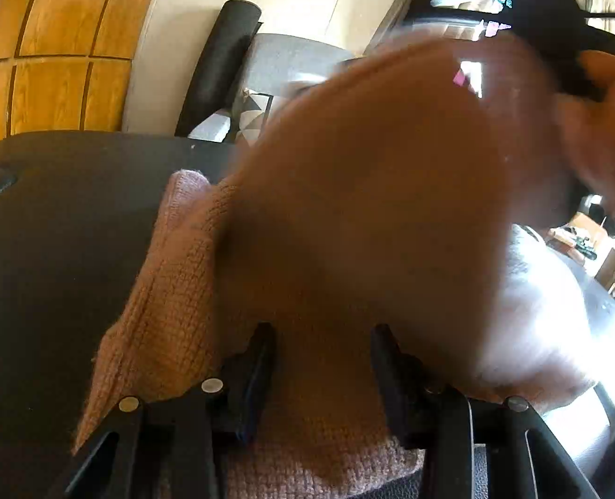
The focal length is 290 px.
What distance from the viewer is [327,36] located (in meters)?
1.020

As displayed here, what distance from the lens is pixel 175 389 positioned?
0.087 m

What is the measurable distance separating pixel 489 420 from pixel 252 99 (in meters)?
0.956

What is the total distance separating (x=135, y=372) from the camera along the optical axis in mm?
86

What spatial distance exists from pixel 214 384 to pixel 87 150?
1.316ft

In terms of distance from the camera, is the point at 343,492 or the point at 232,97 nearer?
the point at 343,492

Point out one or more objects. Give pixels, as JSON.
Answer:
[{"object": "pink knit sweater", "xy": [176, 315]}, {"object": "black leather table", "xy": [44, 250]}]

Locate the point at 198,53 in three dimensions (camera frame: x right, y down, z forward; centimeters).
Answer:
(-46.5, -83.0, 95.3)

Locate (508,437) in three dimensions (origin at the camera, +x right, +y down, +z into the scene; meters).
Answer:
(0.050, 0.047, 0.047)

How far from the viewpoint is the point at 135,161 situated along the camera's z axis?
299 millimetres

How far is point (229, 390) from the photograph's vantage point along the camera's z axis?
7.3 cm

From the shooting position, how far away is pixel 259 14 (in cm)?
86.2

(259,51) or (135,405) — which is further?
(259,51)

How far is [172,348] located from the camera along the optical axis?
9.5 centimetres

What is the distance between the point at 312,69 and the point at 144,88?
745 mm

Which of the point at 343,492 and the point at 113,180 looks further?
the point at 113,180

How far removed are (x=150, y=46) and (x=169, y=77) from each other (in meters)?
0.196

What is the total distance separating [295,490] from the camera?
70 millimetres
